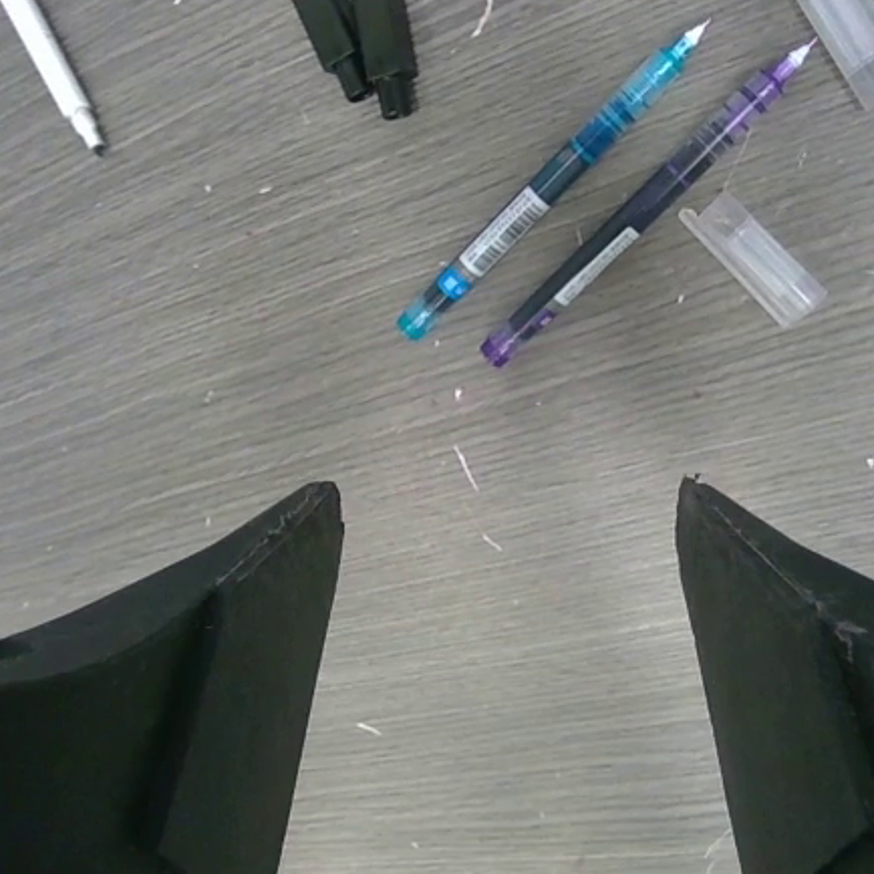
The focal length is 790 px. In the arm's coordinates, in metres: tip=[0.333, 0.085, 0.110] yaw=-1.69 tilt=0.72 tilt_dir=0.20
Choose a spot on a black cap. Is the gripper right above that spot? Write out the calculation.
Black cap: at (377, 9)
Going straight down, the gripper lands at: (594, 398)
Error right in the picture: about -0.060 m
Error up in the picture: about 0.111 m
Picture right, in the arm's axes = (cos(yaw), sin(yaw)) = (cos(-1.69), sin(-1.69)) = (-0.119, -0.993)
Picture up, in the arm's axes = (-sin(yaw), cos(yaw)) = (0.993, -0.119)
Move = error right * picture right + error up * picture up = -0.060 * (-0.119, -0.993) + 0.111 * (0.993, -0.119) = (0.117, 0.046) m
New position = tip + move = (0.333, 0.085) + (0.117, 0.046) = (0.450, 0.131) m
Length of the move = sqrt(0.117^2 + 0.046^2) = 0.126 m
Lined up (within 0.02 m)? 0.126 >= 0.02, so no
